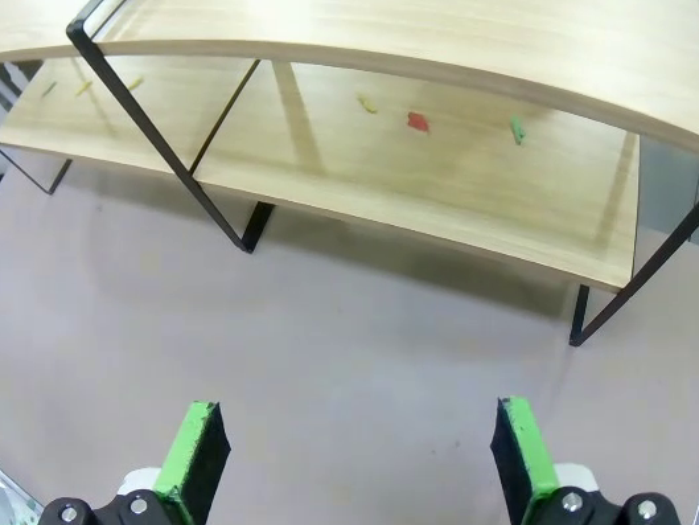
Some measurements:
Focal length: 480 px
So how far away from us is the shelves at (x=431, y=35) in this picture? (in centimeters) 21.6
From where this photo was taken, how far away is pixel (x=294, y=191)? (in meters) 0.407
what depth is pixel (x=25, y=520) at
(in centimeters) 60.8
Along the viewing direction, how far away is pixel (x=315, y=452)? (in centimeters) 47.3
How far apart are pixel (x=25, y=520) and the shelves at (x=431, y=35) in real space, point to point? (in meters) 0.916
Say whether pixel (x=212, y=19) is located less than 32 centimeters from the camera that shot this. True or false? True
